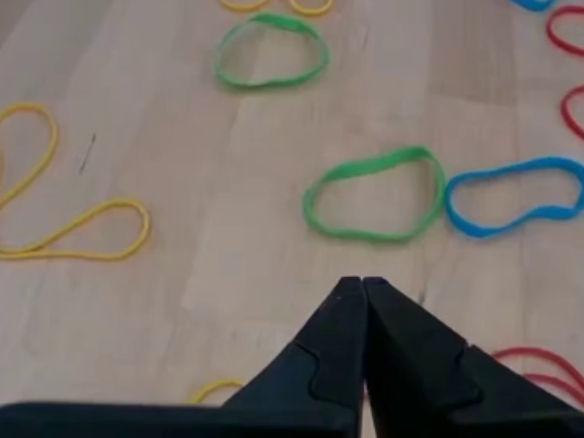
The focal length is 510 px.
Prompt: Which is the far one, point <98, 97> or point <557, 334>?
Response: point <98, 97>

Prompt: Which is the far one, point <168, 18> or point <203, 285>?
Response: point <168, 18>

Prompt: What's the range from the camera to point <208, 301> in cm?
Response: roughly 21.4 cm

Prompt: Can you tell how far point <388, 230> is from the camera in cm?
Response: roughly 23.1 cm

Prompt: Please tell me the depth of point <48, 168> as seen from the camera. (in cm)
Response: roughly 24.5 cm

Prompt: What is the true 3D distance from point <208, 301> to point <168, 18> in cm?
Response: roughly 17.6 cm

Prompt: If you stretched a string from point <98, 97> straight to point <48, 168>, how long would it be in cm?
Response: roughly 4.8 cm

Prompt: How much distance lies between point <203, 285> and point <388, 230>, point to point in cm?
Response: roughly 8.5 cm

